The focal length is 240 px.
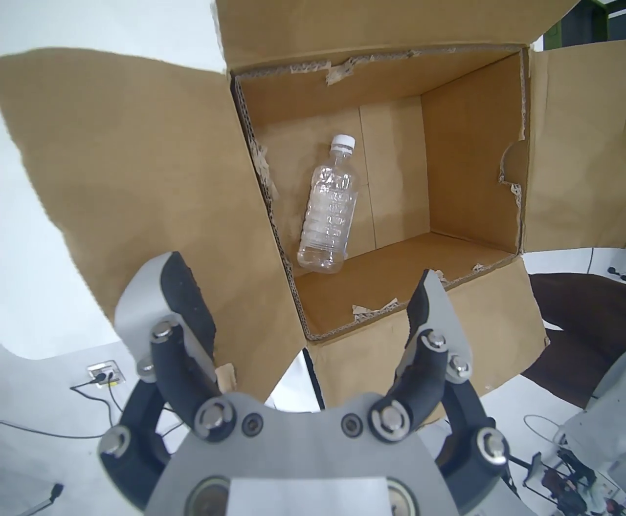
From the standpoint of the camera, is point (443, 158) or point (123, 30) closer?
point (123, 30)

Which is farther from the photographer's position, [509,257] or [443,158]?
[443,158]

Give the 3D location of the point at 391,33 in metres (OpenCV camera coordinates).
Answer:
(0.064, -0.169, 0.162)

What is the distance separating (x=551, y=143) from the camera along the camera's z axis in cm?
23.5

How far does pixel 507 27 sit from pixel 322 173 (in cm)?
22.3

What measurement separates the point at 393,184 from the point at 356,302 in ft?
0.733

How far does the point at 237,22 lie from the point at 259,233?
5.09 inches

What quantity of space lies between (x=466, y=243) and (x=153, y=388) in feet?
1.335

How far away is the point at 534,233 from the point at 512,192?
5.9 centimetres

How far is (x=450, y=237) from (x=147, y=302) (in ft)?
1.420

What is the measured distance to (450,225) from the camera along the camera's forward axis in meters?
0.381

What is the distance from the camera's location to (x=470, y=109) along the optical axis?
0.940ft

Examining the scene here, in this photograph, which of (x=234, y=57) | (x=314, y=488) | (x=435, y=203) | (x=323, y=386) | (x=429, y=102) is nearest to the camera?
(x=314, y=488)

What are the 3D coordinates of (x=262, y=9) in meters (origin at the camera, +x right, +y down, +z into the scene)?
(-0.024, -0.143, 0.123)

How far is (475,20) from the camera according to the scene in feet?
0.542

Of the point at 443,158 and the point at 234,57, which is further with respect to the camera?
the point at 443,158

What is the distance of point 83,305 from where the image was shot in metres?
0.302

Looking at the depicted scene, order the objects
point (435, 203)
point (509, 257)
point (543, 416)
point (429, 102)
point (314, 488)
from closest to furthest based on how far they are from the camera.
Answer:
point (314, 488) < point (509, 257) < point (429, 102) < point (435, 203) < point (543, 416)

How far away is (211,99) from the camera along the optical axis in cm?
14.4

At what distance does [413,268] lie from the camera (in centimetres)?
31.2

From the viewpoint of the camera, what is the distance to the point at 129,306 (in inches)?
3.45

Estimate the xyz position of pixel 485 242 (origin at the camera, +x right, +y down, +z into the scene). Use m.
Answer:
(0.260, -0.027, 0.328)

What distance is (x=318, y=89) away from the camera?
21.6 cm
